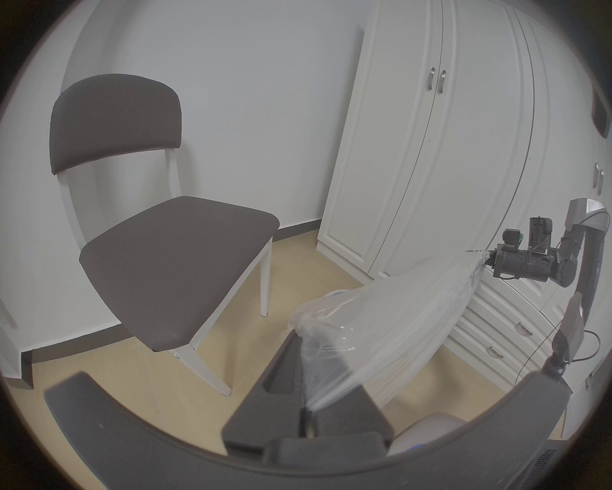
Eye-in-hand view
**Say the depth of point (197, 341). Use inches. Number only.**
8.0

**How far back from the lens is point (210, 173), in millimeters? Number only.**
624

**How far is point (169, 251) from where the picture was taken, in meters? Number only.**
0.247

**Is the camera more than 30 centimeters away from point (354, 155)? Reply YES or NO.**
YES

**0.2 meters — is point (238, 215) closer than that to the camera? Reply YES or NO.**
NO

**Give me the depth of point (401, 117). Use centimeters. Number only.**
51.5

